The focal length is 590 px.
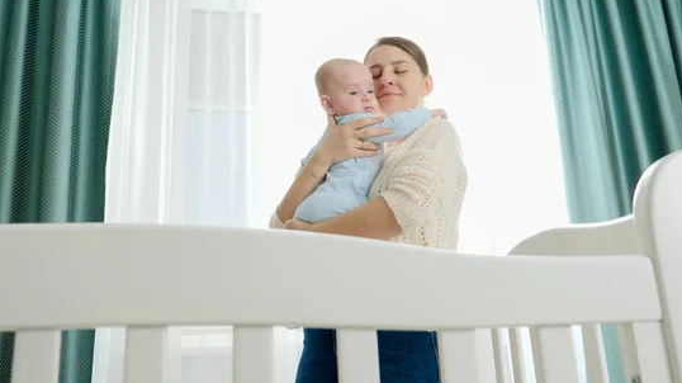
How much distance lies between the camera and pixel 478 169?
77.5 inches

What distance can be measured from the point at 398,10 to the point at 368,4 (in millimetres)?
110

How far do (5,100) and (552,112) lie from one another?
1781mm

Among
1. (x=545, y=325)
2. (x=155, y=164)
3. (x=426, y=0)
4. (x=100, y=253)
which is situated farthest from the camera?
(x=426, y=0)

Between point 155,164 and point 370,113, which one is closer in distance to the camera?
point 370,113

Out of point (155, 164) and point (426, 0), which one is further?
point (426, 0)

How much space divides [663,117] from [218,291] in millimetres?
2059

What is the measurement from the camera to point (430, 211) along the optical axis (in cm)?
78

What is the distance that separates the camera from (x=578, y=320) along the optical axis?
0.56 meters

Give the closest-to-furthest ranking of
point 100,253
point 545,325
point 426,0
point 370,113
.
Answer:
point 100,253 < point 545,325 < point 370,113 < point 426,0

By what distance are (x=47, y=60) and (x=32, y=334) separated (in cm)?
162

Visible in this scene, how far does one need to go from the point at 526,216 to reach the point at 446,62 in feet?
1.95

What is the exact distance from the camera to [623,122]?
83.0 inches

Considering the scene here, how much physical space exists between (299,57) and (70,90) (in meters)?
0.71

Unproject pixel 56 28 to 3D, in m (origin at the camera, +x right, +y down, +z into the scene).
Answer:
(-0.86, -0.49, 1.79)

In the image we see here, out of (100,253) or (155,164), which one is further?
(155,164)

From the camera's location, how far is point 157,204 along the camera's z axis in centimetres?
171

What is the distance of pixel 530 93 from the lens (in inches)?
83.3

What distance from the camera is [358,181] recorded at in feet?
3.03

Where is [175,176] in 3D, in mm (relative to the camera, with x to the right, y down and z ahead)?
(-493, -43, 1754)

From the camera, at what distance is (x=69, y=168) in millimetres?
1694

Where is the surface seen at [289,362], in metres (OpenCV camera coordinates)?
(-0.14, 0.48, 1.65)

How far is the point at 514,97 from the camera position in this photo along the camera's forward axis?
6.87 ft
